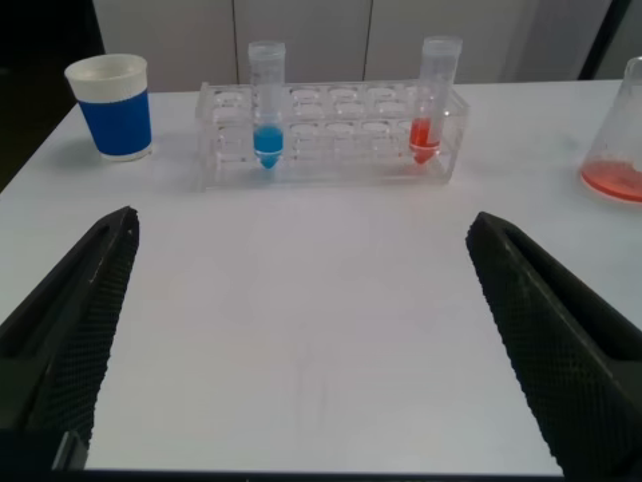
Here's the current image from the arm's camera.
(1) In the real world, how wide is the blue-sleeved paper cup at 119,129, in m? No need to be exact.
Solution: It's about 0.06m across.
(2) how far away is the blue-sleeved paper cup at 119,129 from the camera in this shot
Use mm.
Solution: 436mm from the camera.
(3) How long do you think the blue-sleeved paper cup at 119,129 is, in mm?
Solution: I'd put the blue-sleeved paper cup at 119,129 at 106mm.
